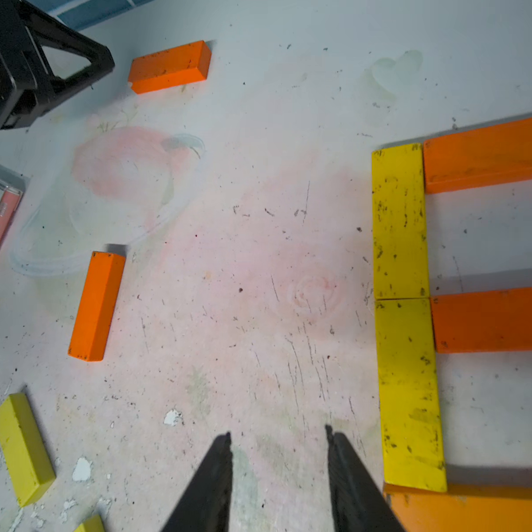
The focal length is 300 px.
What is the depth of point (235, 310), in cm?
22.8
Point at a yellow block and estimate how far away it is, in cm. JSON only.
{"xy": [27, 459], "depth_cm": 26.1}
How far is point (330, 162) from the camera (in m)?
0.22
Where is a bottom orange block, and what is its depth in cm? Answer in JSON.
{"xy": [479, 508], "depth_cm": 14.1}
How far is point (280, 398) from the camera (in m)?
0.20
